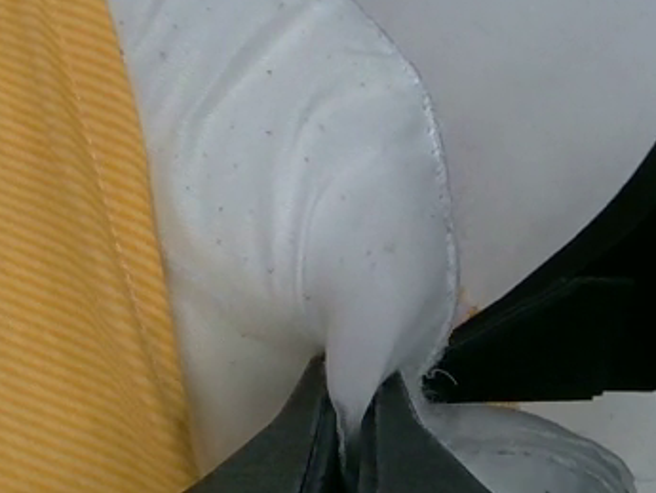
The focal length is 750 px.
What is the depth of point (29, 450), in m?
0.177
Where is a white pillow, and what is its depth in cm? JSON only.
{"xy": [284, 162], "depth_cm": 15.4}
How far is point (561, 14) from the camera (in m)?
0.535
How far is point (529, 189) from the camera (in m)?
0.508
